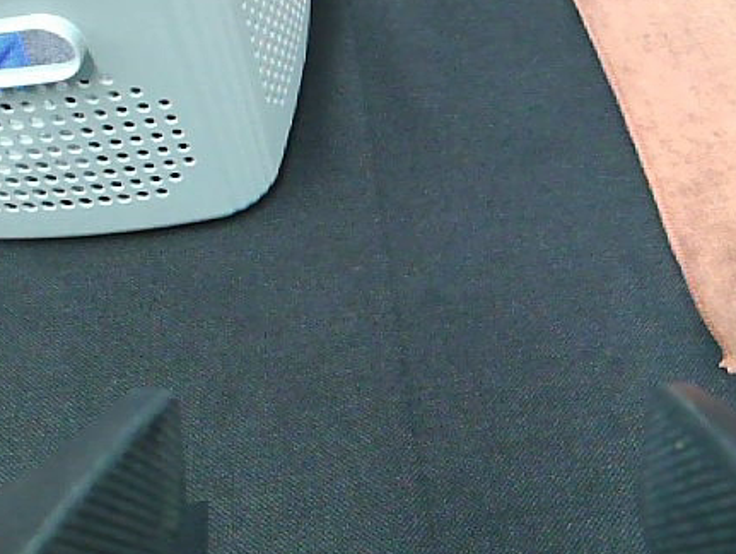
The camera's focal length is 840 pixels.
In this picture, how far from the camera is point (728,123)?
48.0 centimetres

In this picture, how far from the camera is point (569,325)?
41.2 centimetres

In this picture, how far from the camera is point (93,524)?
9.2 centimetres

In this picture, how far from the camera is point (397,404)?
39.7 centimetres

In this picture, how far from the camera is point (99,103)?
39.3 centimetres

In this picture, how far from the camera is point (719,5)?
54.2 centimetres

